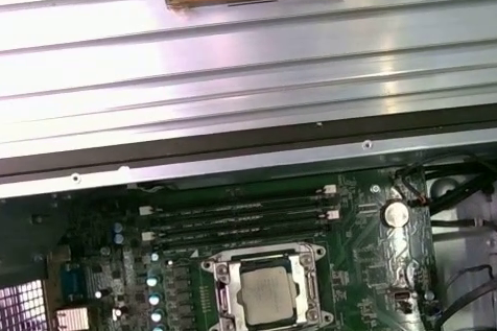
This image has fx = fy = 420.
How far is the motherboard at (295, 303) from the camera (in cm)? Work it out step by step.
Actual size ≈ 30.1 cm
Opposite edges: (60, 320), (434, 293)
Size in pixels = √((434 - 60)² + (320 - 293)²) = 375 px
Depth = focal length × actual size / size in pixels = 420 × 30.1 / 375 = 33.7 cm
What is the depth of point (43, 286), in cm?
30.6
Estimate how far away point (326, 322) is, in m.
0.346
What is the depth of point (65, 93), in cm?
36.2
